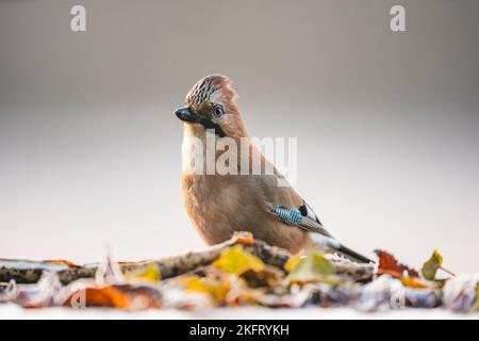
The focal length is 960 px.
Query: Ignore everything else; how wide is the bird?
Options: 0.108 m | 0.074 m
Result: 0.108 m
